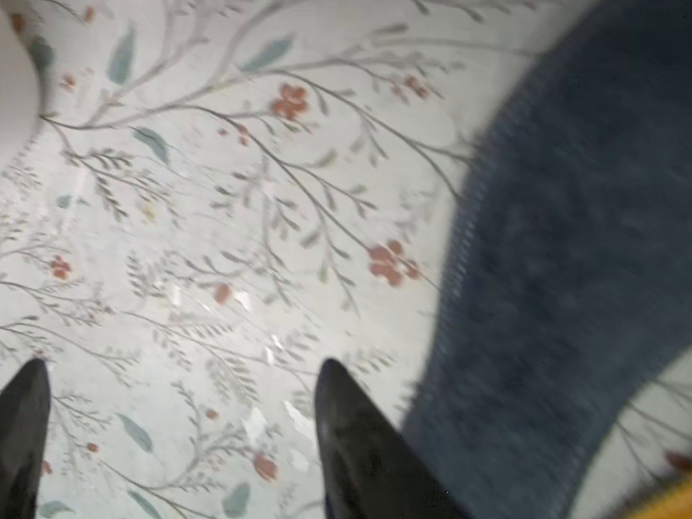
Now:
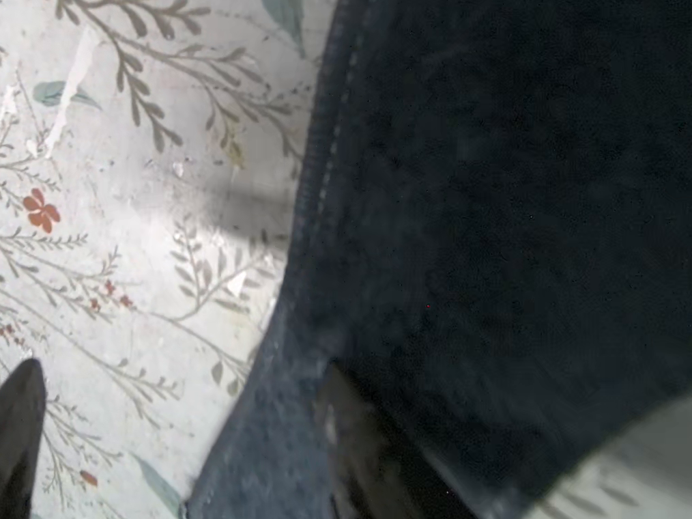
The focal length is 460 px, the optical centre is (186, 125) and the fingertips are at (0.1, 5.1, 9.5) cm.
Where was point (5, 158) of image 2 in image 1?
[42, 241]
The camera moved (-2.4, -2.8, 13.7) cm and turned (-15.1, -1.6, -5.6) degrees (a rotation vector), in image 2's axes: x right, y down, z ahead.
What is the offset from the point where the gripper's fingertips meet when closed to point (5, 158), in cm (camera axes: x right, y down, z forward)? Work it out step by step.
Match in image 1: (42, 241)
Lens distortion: small, but non-square pixels can throw off triangulation
Depth ≈ 14.7 cm
Right of the camera = (x − centre x) × depth ÷ focal length = (5 − 186) × 14.7 ÷ 460 = -5.8 cm
Down from the camera = (y − centre y) × depth ÷ focal length = (158 − 125) × 14.7 ÷ 460 = 1.1 cm
Offset = (right, down, depth) − fingertips = (-5.8, 1.1, 14.7) − (0.1, 5.1, 9.5) = (-5.9, -4.0, 5.2) cm
Between the fingers? no
